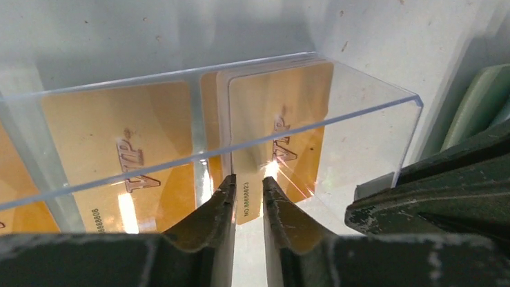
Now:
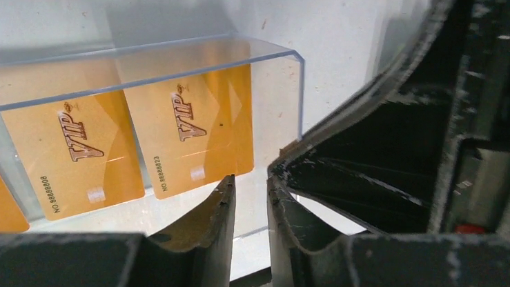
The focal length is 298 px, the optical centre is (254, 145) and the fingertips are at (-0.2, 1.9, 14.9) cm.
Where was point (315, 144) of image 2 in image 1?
[421, 200]
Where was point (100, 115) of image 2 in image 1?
[162, 142]
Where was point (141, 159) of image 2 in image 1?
[198, 187]
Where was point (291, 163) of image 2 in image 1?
[382, 211]
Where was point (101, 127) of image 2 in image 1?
[162, 155]
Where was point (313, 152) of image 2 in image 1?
[414, 205]
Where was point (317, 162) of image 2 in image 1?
[417, 217]
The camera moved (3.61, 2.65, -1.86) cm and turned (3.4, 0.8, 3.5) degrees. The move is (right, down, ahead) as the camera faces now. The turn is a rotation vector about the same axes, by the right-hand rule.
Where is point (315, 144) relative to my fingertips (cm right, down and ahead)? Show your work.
Match in image 1: (421, 200)
Lens distortion: small
Corrected for the turn = (421, 200) rotated by (-3.4, -0.8, -3.5) degrees = (421, 208)
Parallax in x = 421 − 315 = 106 px
Pixels from centre = 421 − 254 = 167 px
Depth = (focal length × move right − pixels from centre × move ahead) / parallax = (298 × 3.61 − 167 × (-1.86)) / 106 = (1075.78 − (-310.62)) / 106 = 1386.4 / 106 = 13.1 cm
Right of the camera = (x − centre x) × depth / focal length = (315 − 254) × 13.1 / 298 = 2.7 cm
Down from the camera = (y − centre y) × depth / focal length = (144 − 145) × 13.1 / 298 = 0.0 cm
From the fingertips = (right, down, depth) − fingertips = (2.7, 0.0, 13.1) − (-0.2, 1.9, 14.9) = (2.9, -1.9, -1.8) cm
Would closing now pinch that exact spot? no
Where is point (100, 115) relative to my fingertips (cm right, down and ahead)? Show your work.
Match in image 1: (162, 142)
Lens distortion: small
Corrected for the turn = (162, 142) rotated by (-3.4, -0.8, -3.5) degrees = (158, 166)
Parallax in x = 158 − 100 = 58 px
Pixels from centre = 158 − 254 = -96 px
Depth = (focal length × move right − pixels from centre × move ahead) / parallax = (298 × 3.61 − (-96) × (-1.86)) / 58 = (1075.78 − 178.56) / 58 = 897.22 / 58 = 15.5 cm
Right of the camera = (x − centre x) × depth / focal length = (100 − 254) × 15.5 / 298 = -8.0 cm
Down from the camera = (y − centre y) × depth / focal length = (115 − 145) × 15.5 / 298 = -1.6 cm
From the fingertips = (right, down, depth) − fingertips = (-8.0, -1.6, 15.5) − (-0.2, 1.9, 14.9) = (-7.8, -3.5, 0.6) cm
Would closing now pinch that exact spot? no
